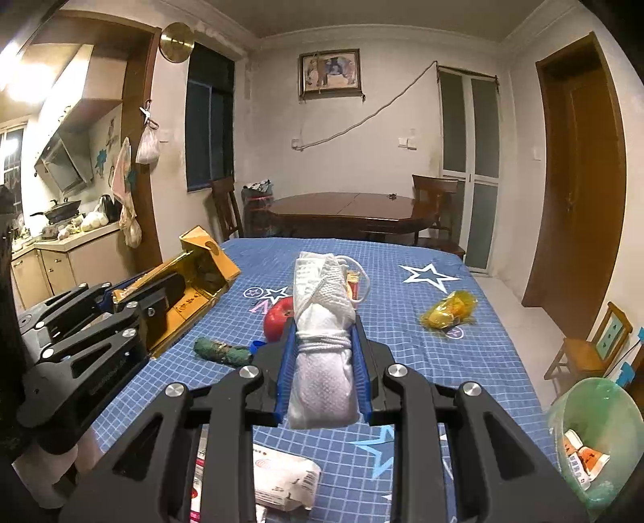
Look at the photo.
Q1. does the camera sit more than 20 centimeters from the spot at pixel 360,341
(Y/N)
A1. N.

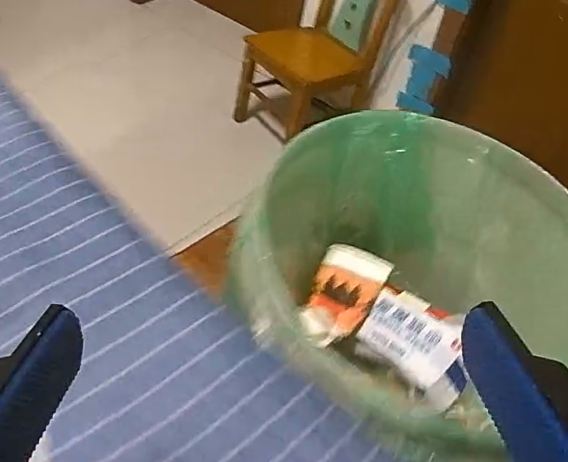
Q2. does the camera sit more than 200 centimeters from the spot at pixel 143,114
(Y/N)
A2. N.

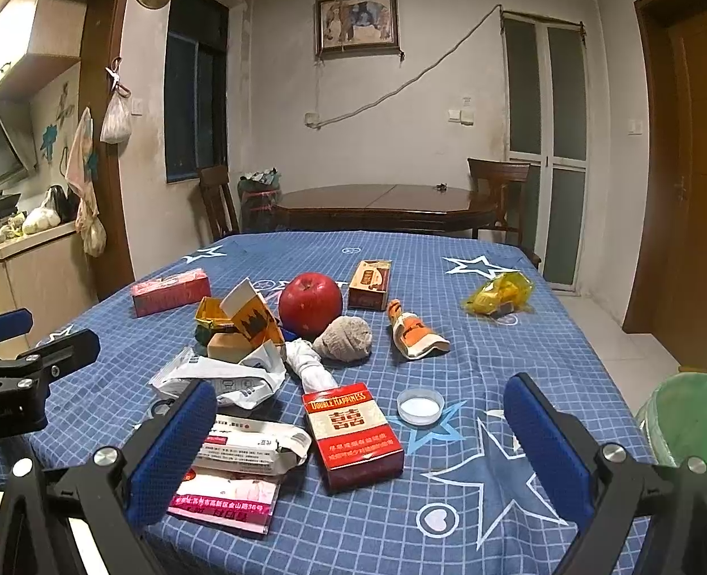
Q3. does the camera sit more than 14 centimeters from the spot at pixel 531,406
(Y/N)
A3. N.

